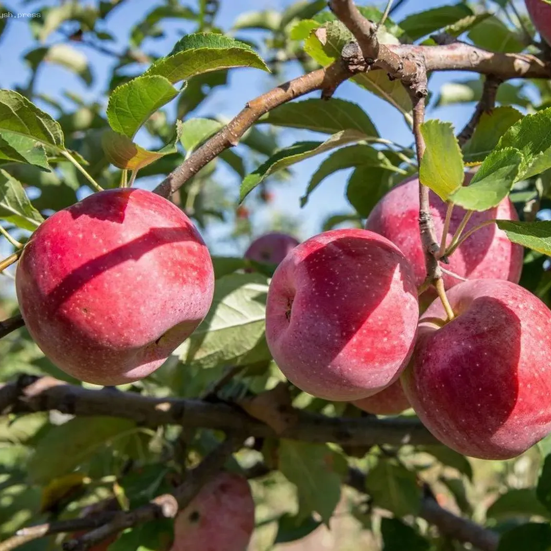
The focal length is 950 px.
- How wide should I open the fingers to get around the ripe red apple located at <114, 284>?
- 7.6cm
